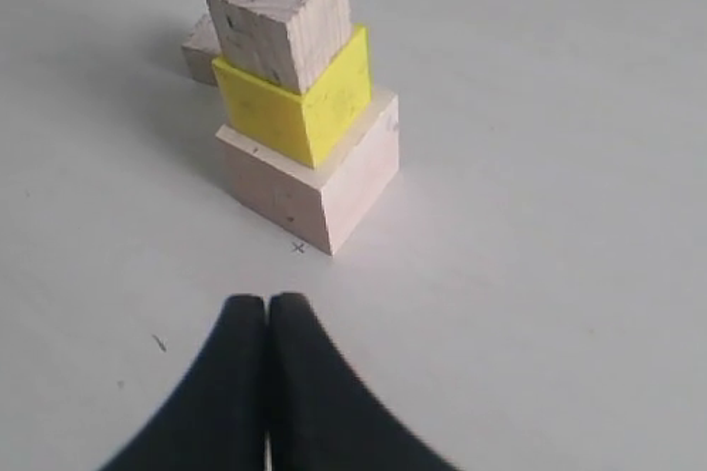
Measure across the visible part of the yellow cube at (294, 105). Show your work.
True size: about 8.4 cm
Endpoints: (230, 120), (370, 88)
Apparent size = sqrt((370 - 230)^2 + (120 - 88)^2) = 144 px
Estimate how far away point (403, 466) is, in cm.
6.9
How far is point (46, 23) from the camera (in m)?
0.640
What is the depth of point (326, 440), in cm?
7.4
